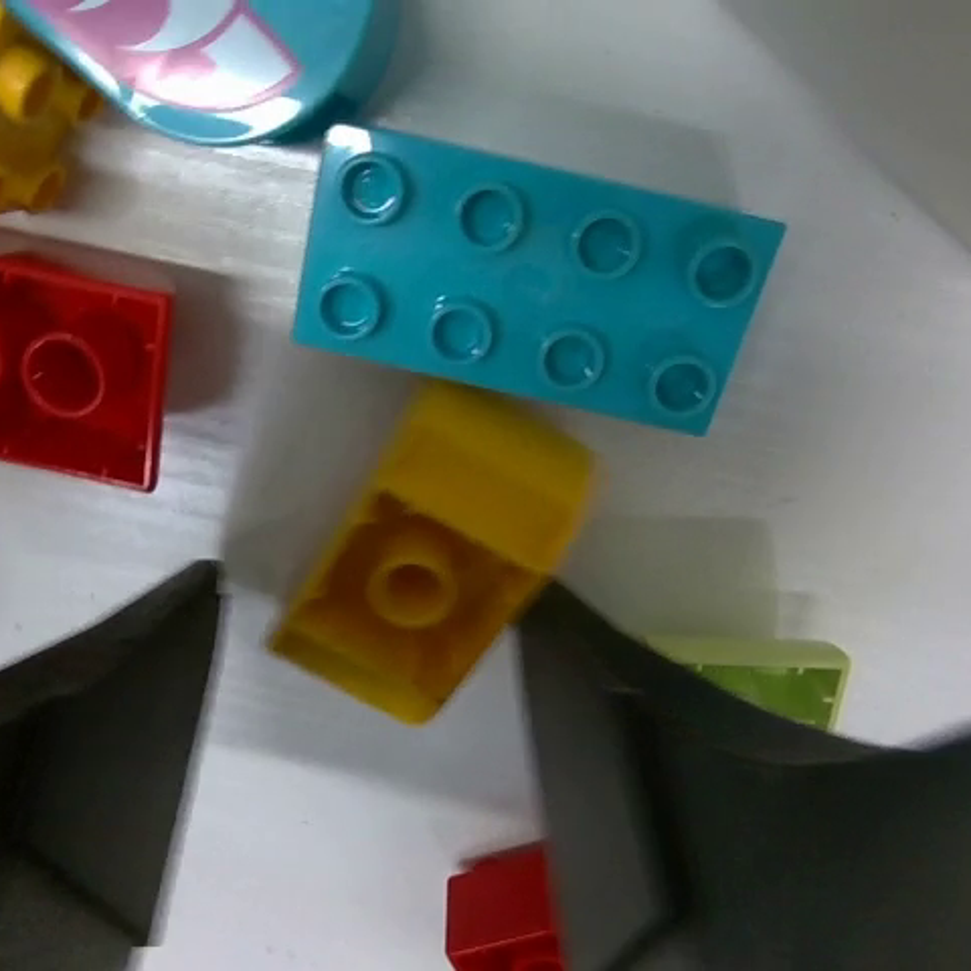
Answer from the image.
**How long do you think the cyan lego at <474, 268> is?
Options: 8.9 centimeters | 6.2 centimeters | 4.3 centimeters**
6.2 centimeters

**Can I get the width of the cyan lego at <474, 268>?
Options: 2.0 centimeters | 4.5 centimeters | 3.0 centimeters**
3.0 centimeters

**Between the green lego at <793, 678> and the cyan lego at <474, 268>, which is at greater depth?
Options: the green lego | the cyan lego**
the green lego

